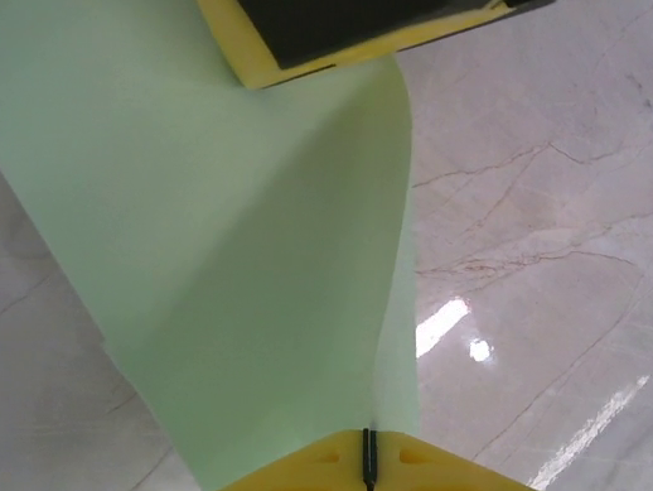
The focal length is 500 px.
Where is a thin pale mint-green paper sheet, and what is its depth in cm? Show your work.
Pixel: (221, 220)
Opposite edges: (40, 230), (406, 220)
Apparent size = √((406 − 40)² + (230 − 220)²) = 366 px
Real size ≈ 9.1 cm
Depth = focal length × real size / apparent size = 500 × 9.1 / 366 = 12.4 cm
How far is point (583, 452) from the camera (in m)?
0.175
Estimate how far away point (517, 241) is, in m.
0.159
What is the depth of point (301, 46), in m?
0.081
